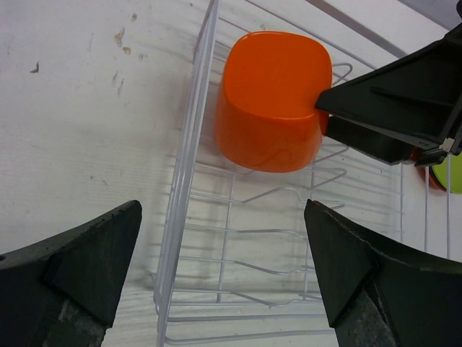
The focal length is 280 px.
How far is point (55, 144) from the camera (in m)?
0.242
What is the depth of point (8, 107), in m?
0.229
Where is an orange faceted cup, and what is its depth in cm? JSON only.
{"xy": [271, 101], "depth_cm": 20.2}
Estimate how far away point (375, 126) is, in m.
0.182
